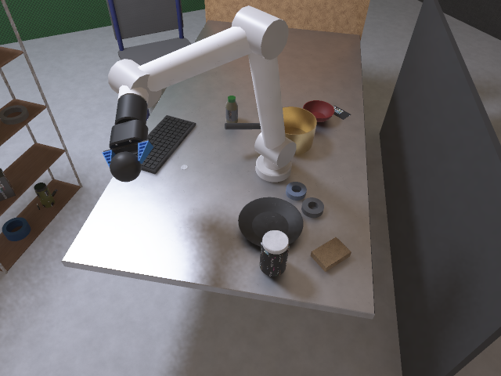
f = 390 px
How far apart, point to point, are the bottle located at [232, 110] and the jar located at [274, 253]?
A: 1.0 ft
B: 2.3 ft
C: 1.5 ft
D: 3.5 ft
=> B: 2.3 ft
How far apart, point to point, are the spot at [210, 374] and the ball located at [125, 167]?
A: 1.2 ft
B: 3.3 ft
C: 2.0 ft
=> B: 3.3 ft
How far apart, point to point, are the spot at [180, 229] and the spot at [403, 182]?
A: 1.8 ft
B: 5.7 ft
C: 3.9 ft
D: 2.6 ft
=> C: 3.9 ft
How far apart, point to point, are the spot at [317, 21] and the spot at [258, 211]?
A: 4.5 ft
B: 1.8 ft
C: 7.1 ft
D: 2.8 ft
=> A: 4.5 ft
